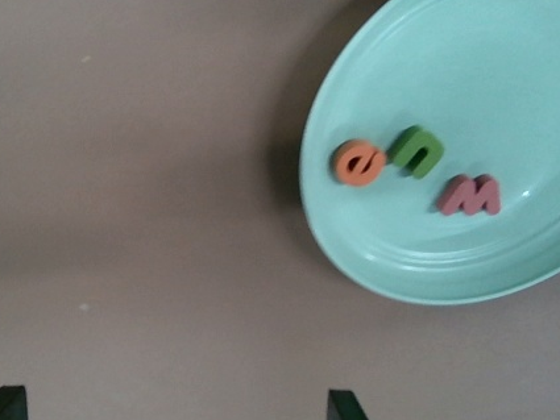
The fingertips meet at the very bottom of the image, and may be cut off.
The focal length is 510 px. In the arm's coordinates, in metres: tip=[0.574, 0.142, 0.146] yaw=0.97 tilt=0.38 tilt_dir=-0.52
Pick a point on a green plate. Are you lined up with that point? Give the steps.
Green plate: pixel (529, 44)
Where the gripper would land: (185, 198)
Error right in the picture ~ 0.175 m
Error up in the picture ~ 0.086 m
Picture right, in the arm's axes = (cos(yaw), sin(yaw)) = (cos(0.97), sin(0.97)) = (0.565, 0.825)
Picture up, in the arm's axes = (-sin(yaw), cos(yaw)) = (-0.825, 0.565)
Move = error right * picture right + error up * picture up = 0.175 * (0.565, 0.825) + 0.086 * (-0.825, 0.565) = (0.028, 0.193) m
Target = tip + move = (0.574, 0.142) + (0.028, 0.193) = (0.602, 0.335) m
Length of the move = sqrt(0.028**2 + 0.193**2) = 0.195 m
Lined up (within 0.02 m)? 0.195 >= 0.02, so no
